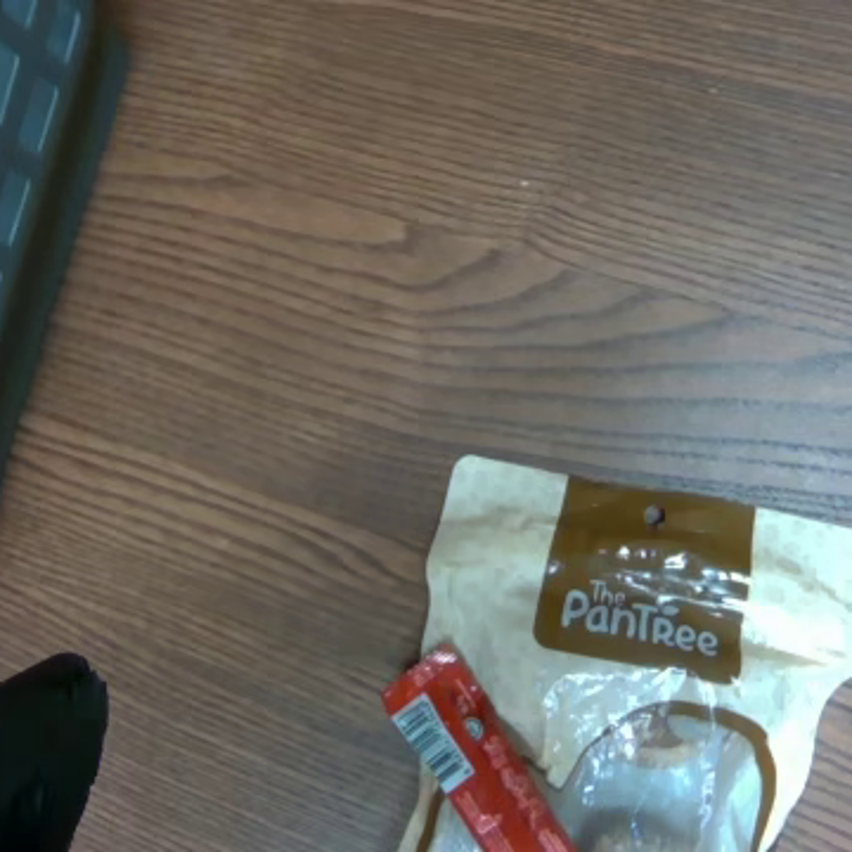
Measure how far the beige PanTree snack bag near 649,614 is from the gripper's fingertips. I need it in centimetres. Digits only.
19.1
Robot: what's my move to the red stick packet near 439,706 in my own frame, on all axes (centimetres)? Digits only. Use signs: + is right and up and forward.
-2.1, -14.1, 13.4
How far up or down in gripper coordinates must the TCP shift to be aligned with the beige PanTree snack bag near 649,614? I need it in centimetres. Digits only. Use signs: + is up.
-10.9
